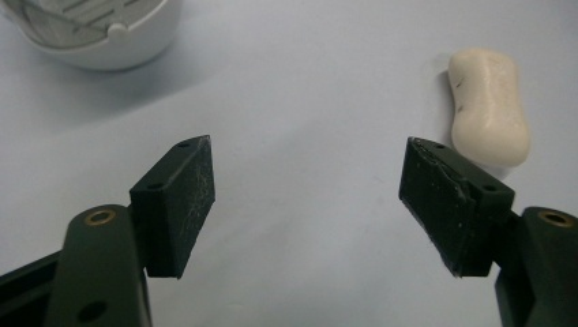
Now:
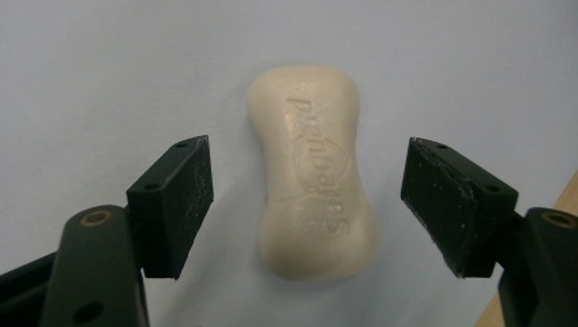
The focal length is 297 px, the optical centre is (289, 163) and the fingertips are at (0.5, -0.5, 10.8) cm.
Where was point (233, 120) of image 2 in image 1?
[429, 75]
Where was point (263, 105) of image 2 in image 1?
[469, 59]
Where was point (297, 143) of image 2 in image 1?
[492, 80]
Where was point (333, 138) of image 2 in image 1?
[511, 83]
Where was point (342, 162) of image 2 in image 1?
[516, 96]
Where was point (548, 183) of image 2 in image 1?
out of view
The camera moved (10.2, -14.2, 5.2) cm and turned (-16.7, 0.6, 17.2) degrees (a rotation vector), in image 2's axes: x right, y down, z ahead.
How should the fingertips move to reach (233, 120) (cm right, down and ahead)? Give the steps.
Same point in image 1: (429, 75)
Lens distortion: small
With the camera's turn undone = (429, 75) rotated by (16.7, -0.6, -17.2) degrees = (397, -76)
Parallax in y = -76 - 120 = -196 px
Pixels from centre = -76 - 163 = -239 px
Depth = (focal length × move down - pixels from centre × move ahead) / parallax = (297 × (-14.2) - (-239) × 5.2) / (-196) = (-4217.4 - (-1242.8)) / (-196) = -2974.6 / (-196) = 15.2 cm
Right of the camera = (x - centre x) × depth / focal length = (233 - 289) × 15.2 / 297 = -2.9 cm
Down from the camera = (y - centre y) × depth / focal length = (120 - 163) × 15.2 / 297 = -2.2 cm
From the fingertips = (right, down, depth) - fingertips = (-2.9, -2.2, 15.2) - (0.5, -0.5, 10.8) = (-3.4, -1.7, 4.4) cm
If I closed now, would that point be between the fingertips? no
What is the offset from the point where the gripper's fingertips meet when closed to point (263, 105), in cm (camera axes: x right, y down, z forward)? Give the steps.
Same point in image 1: (469, 59)
Lens distortion: small
With the camera's turn undone = (469, 59) rotated by (16.7, -0.6, -17.2) degrees = (439, -113)
Parallax in y = -113 - 105 = -218 px
Pixels from centre = -113 - 163 = -276 px
Depth = (focal length × move down - pixels from centre × move ahead) / parallax = (297 × (-14.2) - (-276) × 5.2) / (-218) = (-4217.4 - (-1435.2)) / (-218) = -2782.2 / (-218) = 12.8 cm
Right of the camera = (x - centre x) × depth / focal length = (263 - 289) × 12.8 / 297 = -1.1 cm
Down from the camera = (y - centre y) × depth / focal length = (105 - 163) × 12.8 / 297 = -2.5 cm
From the fingertips = (right, down, depth) - fingertips = (-1.1, -2.5, 12.8) - (0.5, -0.5, 10.8) = (-1.6, -2.0, 2.0) cm
If I closed now, would that point be between the fingertips? no
